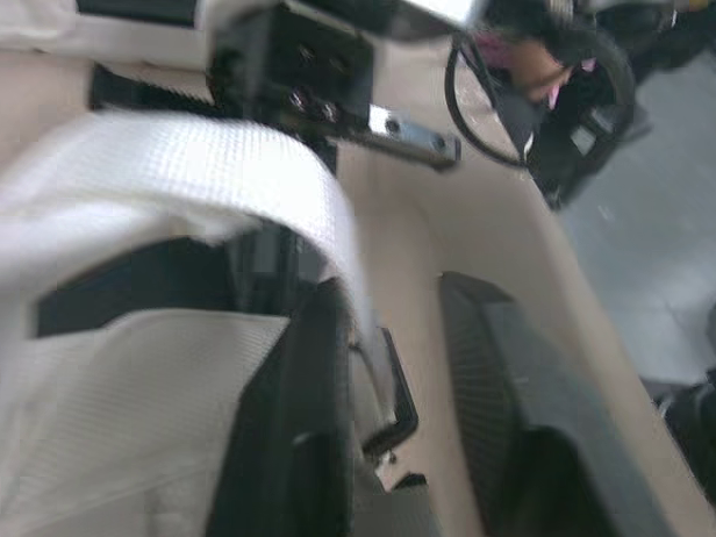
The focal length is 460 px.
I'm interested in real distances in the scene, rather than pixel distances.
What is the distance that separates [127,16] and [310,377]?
240 millimetres

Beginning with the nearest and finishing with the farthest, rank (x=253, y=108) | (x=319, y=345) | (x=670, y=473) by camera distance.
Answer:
(x=319, y=345)
(x=253, y=108)
(x=670, y=473)

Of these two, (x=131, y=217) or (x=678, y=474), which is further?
(x=678, y=474)

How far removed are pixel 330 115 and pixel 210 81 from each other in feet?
0.147

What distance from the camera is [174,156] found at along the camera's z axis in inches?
2.83

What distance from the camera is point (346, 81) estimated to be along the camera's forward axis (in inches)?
5.10

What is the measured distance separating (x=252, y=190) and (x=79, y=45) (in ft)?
0.755

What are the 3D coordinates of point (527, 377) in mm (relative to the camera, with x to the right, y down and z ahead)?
(24, 15, 64)

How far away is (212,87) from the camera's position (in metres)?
0.146

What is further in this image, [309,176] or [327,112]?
[327,112]

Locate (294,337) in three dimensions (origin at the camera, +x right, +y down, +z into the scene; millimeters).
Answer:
(-10, 11, 75)

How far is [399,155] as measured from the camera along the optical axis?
0.159m

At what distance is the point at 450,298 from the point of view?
0.091m

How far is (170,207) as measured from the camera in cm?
7.4

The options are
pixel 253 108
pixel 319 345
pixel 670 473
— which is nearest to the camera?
pixel 319 345

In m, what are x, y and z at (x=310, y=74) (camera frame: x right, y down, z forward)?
(-0.013, -0.053, 0.125)

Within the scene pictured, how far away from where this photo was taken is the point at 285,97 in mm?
122

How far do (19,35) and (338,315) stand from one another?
25.2 cm

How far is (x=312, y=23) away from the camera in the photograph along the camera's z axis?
126mm

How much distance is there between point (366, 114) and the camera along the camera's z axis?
0.131 metres

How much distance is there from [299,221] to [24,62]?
9.82 inches

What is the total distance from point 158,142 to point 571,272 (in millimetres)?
268

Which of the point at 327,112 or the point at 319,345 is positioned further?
the point at 327,112
